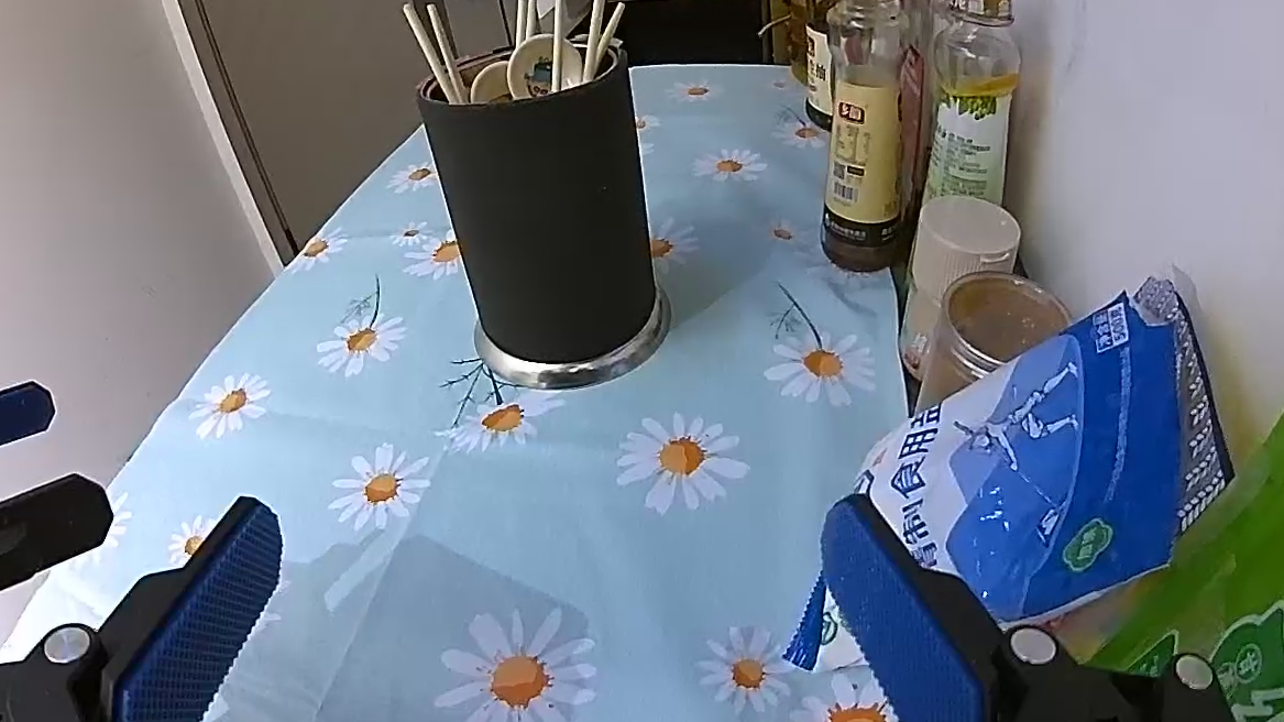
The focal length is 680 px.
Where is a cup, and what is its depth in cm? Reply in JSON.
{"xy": [545, 192], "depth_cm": 31.4}
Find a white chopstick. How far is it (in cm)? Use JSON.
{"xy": [447, 73], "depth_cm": 33.7}
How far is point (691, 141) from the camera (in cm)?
59.1
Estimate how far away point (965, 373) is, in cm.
23.3
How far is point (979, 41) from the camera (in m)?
0.257
